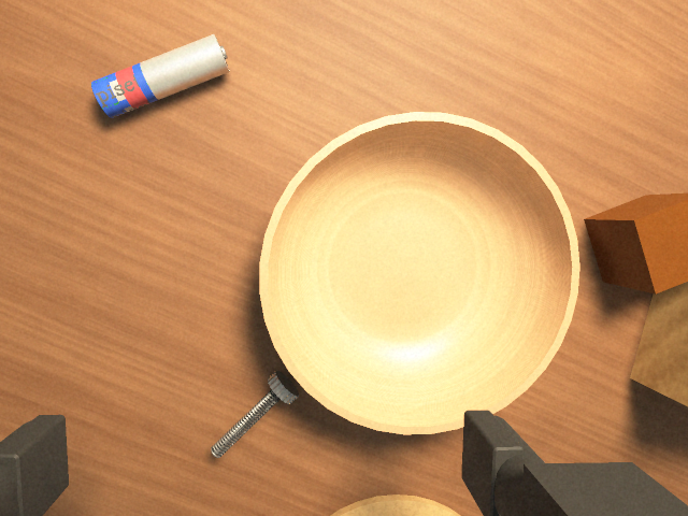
How far is the battery seen at <160, 76> located from the block seen at <656, 241>, in mm?
197 mm

Is the battery seen at <160, 76> or is the bowl seen at <418, 272> the farther one from the camera?
the bowl

How far away does the spot at <667, 370> sit from the point where this was shot, in mm?
197 mm

What's the distance to the bolt seen at <266, 402> from the camera position, in mm?
189 mm

How far is the spot at <434, 415> from me, looking through this camera, in mm?
177 mm

What's the length of the vector from the bolt seen at <266, 402> to the bowl seen at <418, 272>, in mm?
84 mm

How far is the spot at <434, 415> away from the spot at <433, 194>, in mm?
89 mm

